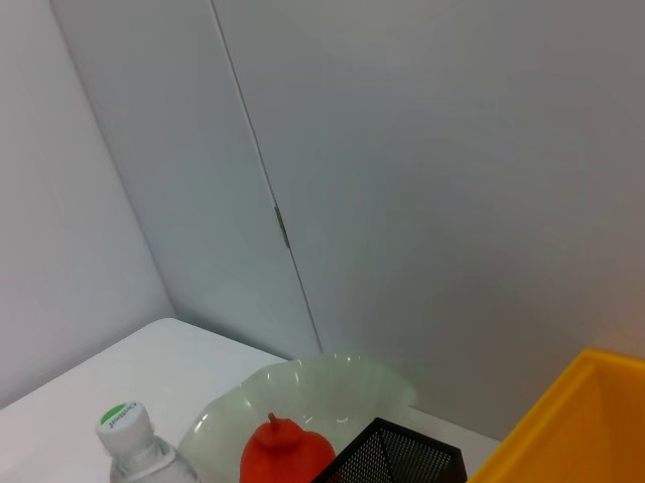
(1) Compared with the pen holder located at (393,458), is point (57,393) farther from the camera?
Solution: Yes
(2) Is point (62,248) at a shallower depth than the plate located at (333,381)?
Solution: No
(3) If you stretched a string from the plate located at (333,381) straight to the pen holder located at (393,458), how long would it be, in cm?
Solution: Approximately 18.5 centimetres.
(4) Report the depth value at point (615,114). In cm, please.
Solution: Close to 34.6 centimetres.
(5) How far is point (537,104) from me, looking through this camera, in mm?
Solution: It's 376 millimetres away.
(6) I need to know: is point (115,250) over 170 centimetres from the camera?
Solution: No
